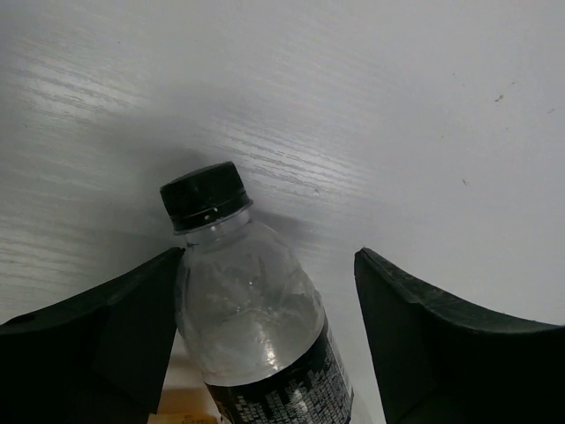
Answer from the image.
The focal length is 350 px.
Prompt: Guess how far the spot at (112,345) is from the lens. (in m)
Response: 0.086 m.

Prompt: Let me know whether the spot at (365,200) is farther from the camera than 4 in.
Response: Yes.

